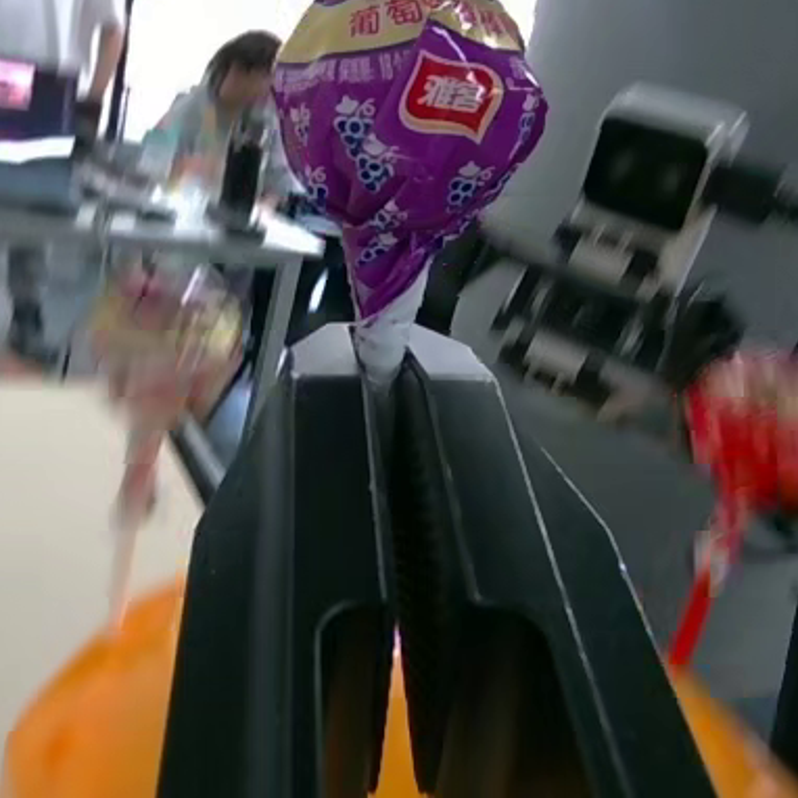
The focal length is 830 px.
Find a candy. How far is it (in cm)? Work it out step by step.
Position in the image: (410, 107)
Endpoints: (308, 200), (547, 110)
Apparent span = √((547 − 308)² + (200 − 110)²) = 255 px
Real span ≈ 2.8 cm
Depth = focal length × real span / apparent span = 830 × 2.8 / 255 = 9.1 cm
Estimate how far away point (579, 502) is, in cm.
6.8
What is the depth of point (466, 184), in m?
0.090
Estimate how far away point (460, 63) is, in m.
0.088
